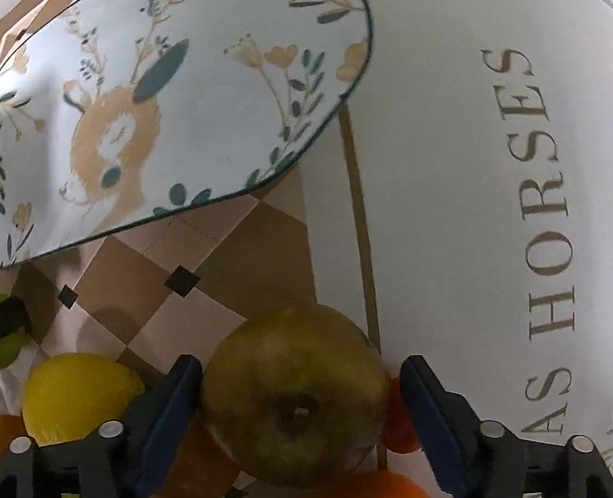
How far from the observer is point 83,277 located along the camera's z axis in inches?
6.25

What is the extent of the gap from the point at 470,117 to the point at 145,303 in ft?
0.576

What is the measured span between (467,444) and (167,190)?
13.5cm

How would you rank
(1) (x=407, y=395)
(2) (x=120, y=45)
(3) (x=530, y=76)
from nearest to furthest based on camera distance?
(1) (x=407, y=395)
(3) (x=530, y=76)
(2) (x=120, y=45)

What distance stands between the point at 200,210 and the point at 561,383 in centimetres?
19.6

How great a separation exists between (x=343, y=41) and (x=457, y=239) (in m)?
0.094

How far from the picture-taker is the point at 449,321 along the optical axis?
134mm

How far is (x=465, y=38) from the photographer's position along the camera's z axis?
0.130 m

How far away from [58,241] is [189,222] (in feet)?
0.226

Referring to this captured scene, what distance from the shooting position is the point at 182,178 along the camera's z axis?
13.3cm

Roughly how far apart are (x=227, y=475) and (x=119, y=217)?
11.6cm

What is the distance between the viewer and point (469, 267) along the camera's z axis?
0.434 ft

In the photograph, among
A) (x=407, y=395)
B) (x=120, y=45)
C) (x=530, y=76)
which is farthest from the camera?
(x=120, y=45)

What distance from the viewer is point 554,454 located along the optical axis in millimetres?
58

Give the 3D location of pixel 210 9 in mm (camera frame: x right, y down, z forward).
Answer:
(-49, -125, 139)

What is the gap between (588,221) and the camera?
0.402ft

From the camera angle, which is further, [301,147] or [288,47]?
[288,47]

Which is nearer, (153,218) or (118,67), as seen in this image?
(153,218)

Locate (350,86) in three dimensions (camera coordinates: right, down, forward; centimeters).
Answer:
(1.5, -5.7, 10.9)

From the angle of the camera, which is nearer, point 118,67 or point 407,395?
point 407,395

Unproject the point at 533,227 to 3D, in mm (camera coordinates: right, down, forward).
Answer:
(101, -11, 128)

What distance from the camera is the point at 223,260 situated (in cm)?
14.7

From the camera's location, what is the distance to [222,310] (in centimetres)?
14.7
